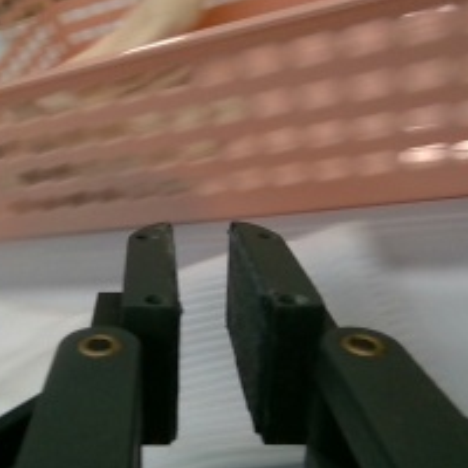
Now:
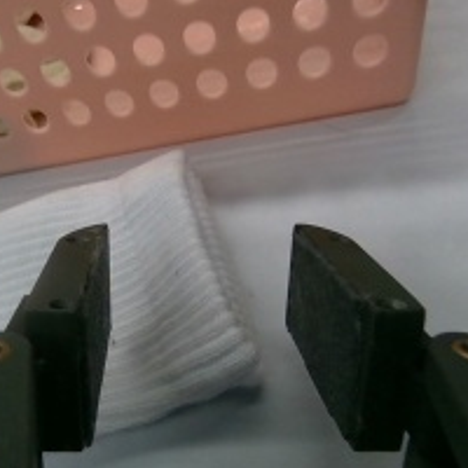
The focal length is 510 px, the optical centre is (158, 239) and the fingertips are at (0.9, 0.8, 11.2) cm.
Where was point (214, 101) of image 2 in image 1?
[375, 176]
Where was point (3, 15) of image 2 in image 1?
[206, 100]
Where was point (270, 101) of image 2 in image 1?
[427, 178]
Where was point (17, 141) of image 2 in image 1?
[190, 198]
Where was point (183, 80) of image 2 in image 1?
[349, 158]
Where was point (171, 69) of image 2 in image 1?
[341, 148]
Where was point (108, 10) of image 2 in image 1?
[297, 100]
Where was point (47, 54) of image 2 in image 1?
[235, 132]
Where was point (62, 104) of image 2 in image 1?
[238, 171]
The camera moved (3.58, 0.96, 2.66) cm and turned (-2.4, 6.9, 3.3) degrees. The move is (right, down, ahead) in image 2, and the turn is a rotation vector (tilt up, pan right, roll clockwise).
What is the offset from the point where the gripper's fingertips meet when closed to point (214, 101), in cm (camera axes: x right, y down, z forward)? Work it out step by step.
Match in image 1: (375, 176)
Lens distortion: small
Corrected for the turn = (375, 176) rotated by (2.4, -6.9, -3.3) degrees = (302, 147)
Parallax in x = 302 - 214 = 88 px
Pixels from centre = 302 - 158 = 144 px
Depth = (focal length * move right - pixels from centre * move ahead) / parallax = (510 * 3.58 - 144 * 2.66) / 88 = (1825.8 - 383.04) / 88 = 1442.76 / 88 = 16.4 cm
Right of the camera = (x - centre x) * depth / focal length = (214 - 158) * 16.4 / 510 = 1.8 cm
Down from the camera = (y - centre y) * depth / focal length = (101 - 239) * 16.4 / 510 = -4.4 cm
From the fingertips = (right, down, depth) - fingertips = (1.8, -4.4, 16.4) - (0.9, 0.8, 11.2) = (0.9, -5.2, 5.2) cm
Between the fingers? no
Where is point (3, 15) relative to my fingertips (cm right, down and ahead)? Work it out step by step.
Match in image 1: (206, 100)
Lens distortion: small
Corrected for the turn = (206, 100) rotated by (2.4, -6.9, -3.3) degrees = (136, 76)
Parallax in x = 136 - 3 = 133 px
Pixels from centre = 136 - 158 = -22 px
Depth = (focal length * move right - pixels from centre * move ahead) / parallax = (510 * 3.58 - (-22) * 2.66) / 133 = (1825.8 - (-58.52)) / 133 = 1884.32 / 133 = 14.2 cm
Right of the camera = (x - centre x) * depth / focal length = (3 - 158) * 14.2 / 510 = -4.3 cm
Down from the camera = (y - centre y) * depth / focal length = (15 - 239) * 14.2 / 510 = -6.2 cm
From the fingertips = (right, down, depth) - fingertips = (-4.3, -6.2, 14.2) - (0.9, 0.8, 11.2) = (-5.2, -7.0, 3.0) cm
Between the fingers? no
